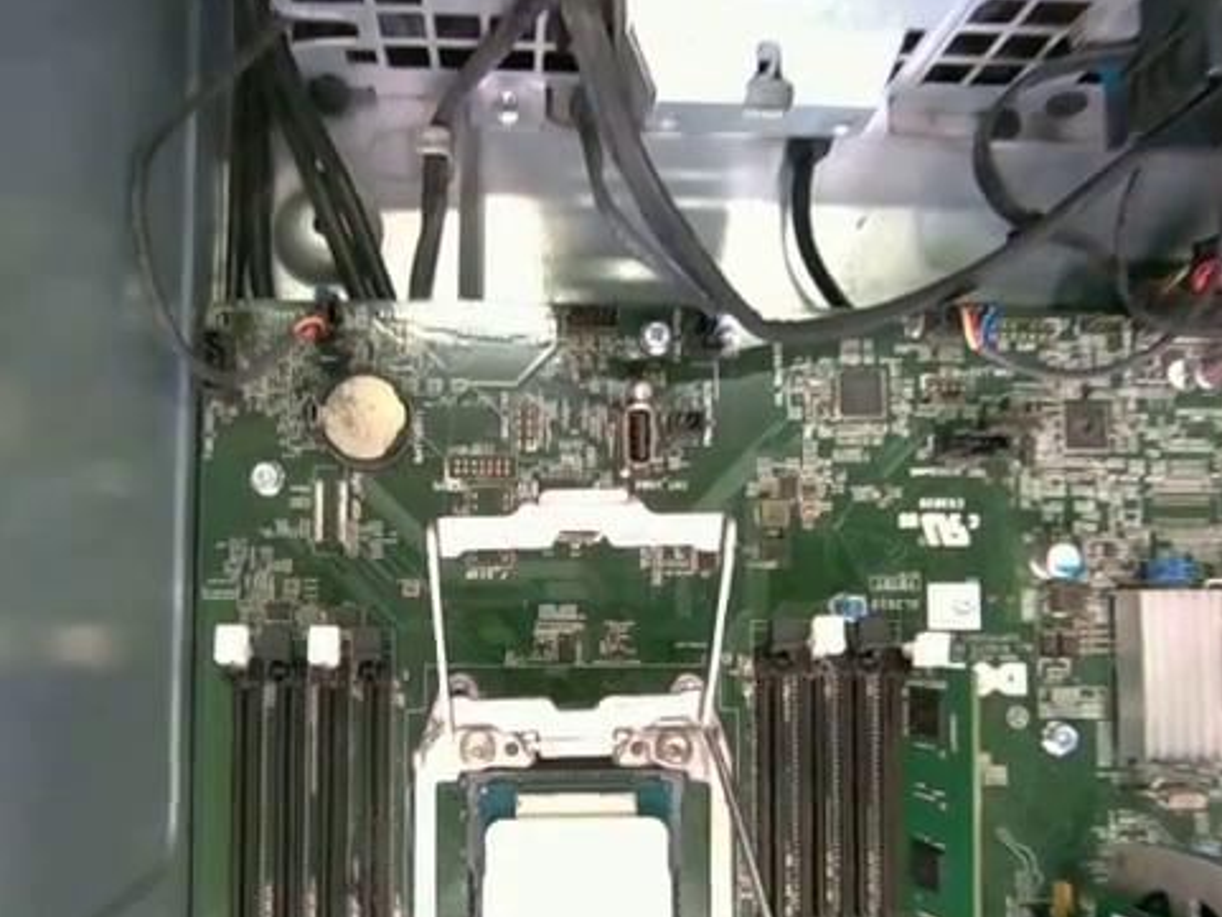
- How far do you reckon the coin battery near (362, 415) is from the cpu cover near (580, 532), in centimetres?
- Roughly 5.9 centimetres in a straight line.
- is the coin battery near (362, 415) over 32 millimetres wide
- no
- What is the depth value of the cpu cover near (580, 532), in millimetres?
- I'd estimate 246 millimetres.
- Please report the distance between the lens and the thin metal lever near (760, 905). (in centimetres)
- Estimated at 23.9 centimetres.
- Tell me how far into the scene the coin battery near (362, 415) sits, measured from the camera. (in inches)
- It's 9.4 inches away.
